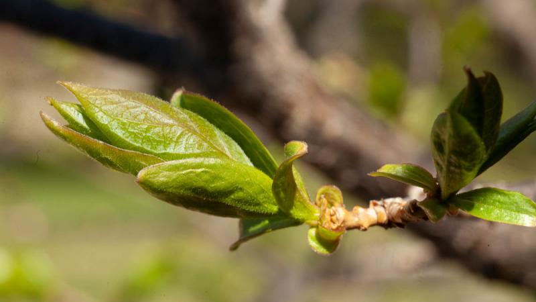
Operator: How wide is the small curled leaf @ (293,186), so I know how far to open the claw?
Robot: Something like 0.4 centimeters.
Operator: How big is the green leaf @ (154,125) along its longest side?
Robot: Estimated 2.6 centimeters.
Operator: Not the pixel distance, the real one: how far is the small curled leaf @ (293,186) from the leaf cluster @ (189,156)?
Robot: It's about 1.4 centimeters.
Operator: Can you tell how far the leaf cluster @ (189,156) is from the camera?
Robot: 9.9 centimeters or so.
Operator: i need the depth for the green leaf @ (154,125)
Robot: Looks like 9.7 centimeters.
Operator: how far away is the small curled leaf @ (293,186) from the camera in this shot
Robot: 10.3 centimeters or so.
